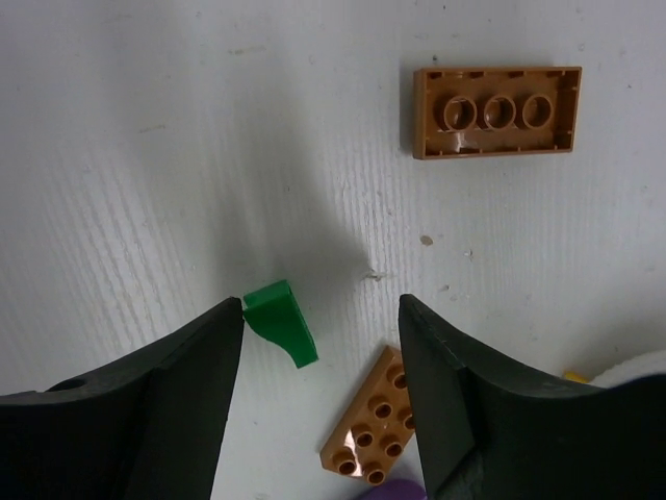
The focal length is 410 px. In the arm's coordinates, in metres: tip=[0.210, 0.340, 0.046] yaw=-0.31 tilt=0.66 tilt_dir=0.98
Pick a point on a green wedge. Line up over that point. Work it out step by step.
Green wedge: at (278, 324)
Spot straight below the gripper: (311, 287)
Error right in the image: about -0.015 m
Error up in the image: about -0.009 m
Image right, in the arm's axes = (cos(yaw), sin(yaw)) = (cos(-0.31), sin(-0.31)) = (0.952, -0.305)
Image up, in the arm's axes = (-sin(yaw), cos(yaw)) = (0.305, 0.952)
Move = error right * image right + error up * image up = -0.015 * (0.952, -0.305) + (-0.009) * (0.305, 0.952) = (-0.017, -0.004) m
Target = tip + move = (0.210, 0.340) + (-0.017, -0.004) = (0.193, 0.336) m
Distance to move = sqrt((-0.017)^2 + (-0.004)^2) = 0.017 m
Lined up before the move (within 0.02 m)? 0.017 < 0.02, so yes
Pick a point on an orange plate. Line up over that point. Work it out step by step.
Orange plate: at (372, 422)
Spot straight below the gripper: (311, 287)
Error right in the image: about 0.025 m
Error up in the image: about -0.062 m
Image right, in the arm's axes = (cos(yaw), sin(yaw)) = (cos(-0.31), sin(-0.31)) = (0.952, -0.305)
Image up, in the arm's axes = (-sin(yaw), cos(yaw)) = (0.305, 0.952)
Move = error right * image right + error up * image up = 0.025 * (0.952, -0.305) + (-0.062) * (0.305, 0.952) = (0.005, -0.067) m
Target = tip + move = (0.210, 0.340) + (0.005, -0.067) = (0.215, 0.273) m
Distance to move = sqrt(0.005^2 + (-0.067)^2) = 0.067 m
Lined up before the move (within 0.02 m)? 0.067 >= 0.02, so no
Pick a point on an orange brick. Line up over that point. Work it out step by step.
Orange brick: at (496, 111)
Spot straight below the gripper: (311, 287)
Error right in the image: about 0.071 m
Error up in the image: about 0.069 m
Image right, in the arm's axes = (cos(yaw), sin(yaw)) = (cos(-0.31), sin(-0.31)) = (0.952, -0.305)
Image up, in the arm's axes = (-sin(yaw), cos(yaw)) = (0.305, 0.952)
Move = error right * image right + error up * image up = 0.071 * (0.952, -0.305) + 0.069 * (0.305, 0.952) = (0.089, 0.044) m
Target = tip + move = (0.210, 0.340) + (0.089, 0.044) = (0.299, 0.384) m
Distance to move = sqrt(0.089^2 + 0.044^2) = 0.099 m
Lined up before the move (within 0.02 m)? 0.099 >= 0.02, so no
